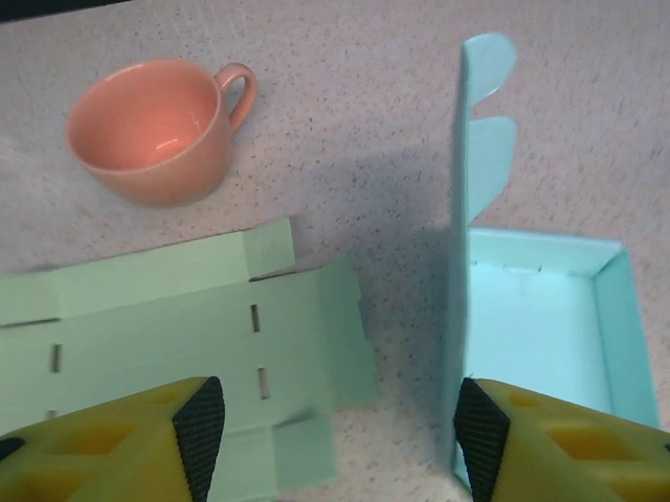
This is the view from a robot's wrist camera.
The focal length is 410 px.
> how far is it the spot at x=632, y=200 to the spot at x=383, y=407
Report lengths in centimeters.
~25.7 centimeters
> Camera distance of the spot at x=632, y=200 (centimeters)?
I'd estimate 32.1 centimeters.
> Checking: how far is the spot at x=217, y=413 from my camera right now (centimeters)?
Approximately 9.1 centimeters.
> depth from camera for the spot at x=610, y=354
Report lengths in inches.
Roughly 10.3 inches from the viewpoint.
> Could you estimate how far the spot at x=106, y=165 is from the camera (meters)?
Depth: 0.313 meters.
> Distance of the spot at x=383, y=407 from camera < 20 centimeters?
no
